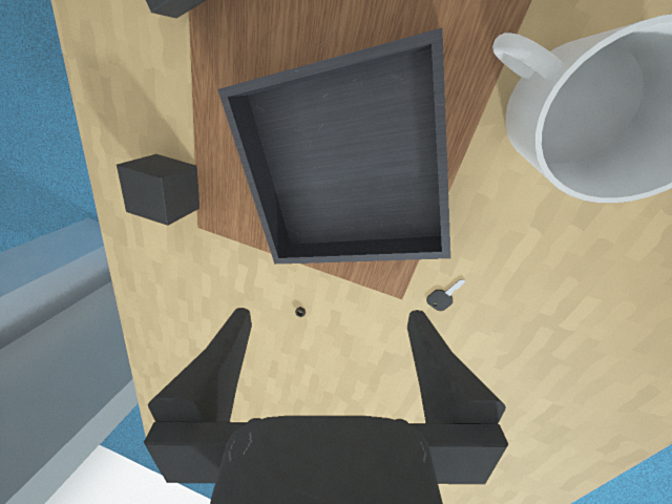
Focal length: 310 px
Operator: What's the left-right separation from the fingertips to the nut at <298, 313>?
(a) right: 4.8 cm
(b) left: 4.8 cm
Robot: (b)
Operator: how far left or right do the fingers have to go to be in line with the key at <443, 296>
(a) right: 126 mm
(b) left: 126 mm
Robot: (a)
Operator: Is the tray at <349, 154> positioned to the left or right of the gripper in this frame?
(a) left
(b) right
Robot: (b)
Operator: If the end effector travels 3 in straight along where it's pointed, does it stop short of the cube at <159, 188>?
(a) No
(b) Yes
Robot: (b)
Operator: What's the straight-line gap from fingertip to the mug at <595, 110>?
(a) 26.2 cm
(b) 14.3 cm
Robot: (a)
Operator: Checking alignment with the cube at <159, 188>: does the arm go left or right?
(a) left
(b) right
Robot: (a)
